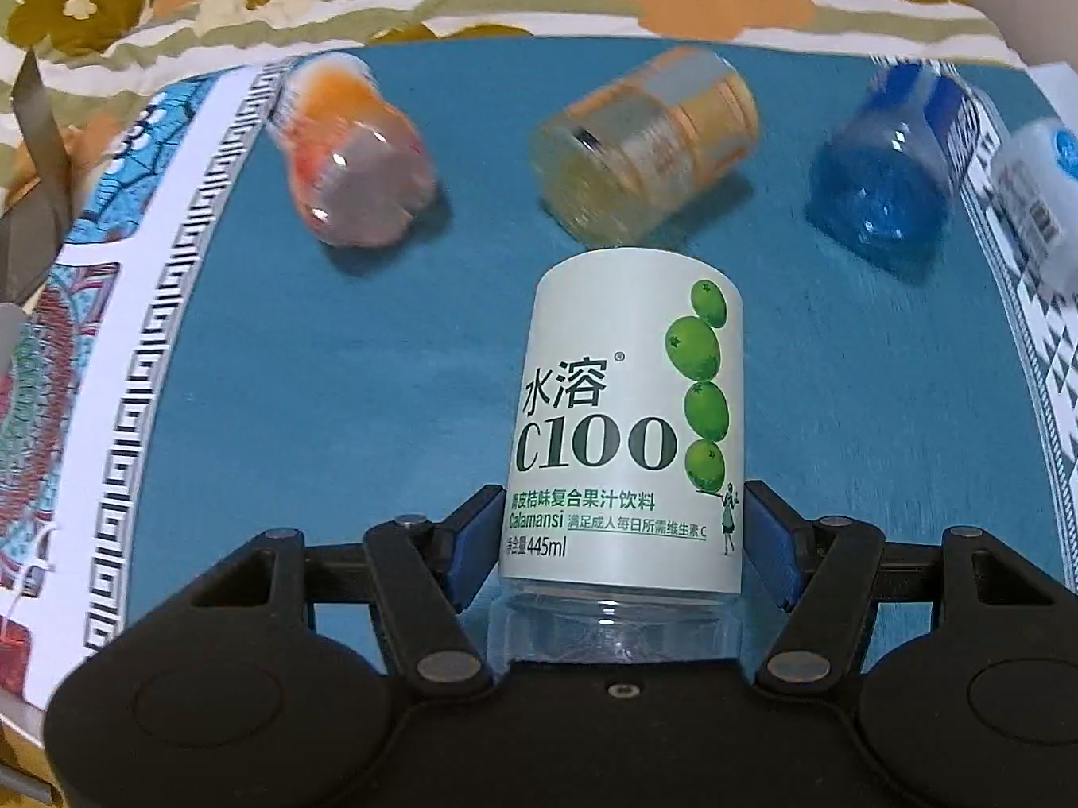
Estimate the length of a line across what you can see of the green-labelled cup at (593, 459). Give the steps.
Physical size: about 5.4 cm
Opposite edges: (509, 458), (742, 462)
Apparent size = sqrt((742 - 509)^2 + (462 - 458)^2) = 233 px
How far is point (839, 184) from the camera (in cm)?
23.3
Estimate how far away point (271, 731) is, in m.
0.04
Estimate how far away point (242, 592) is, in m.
0.08
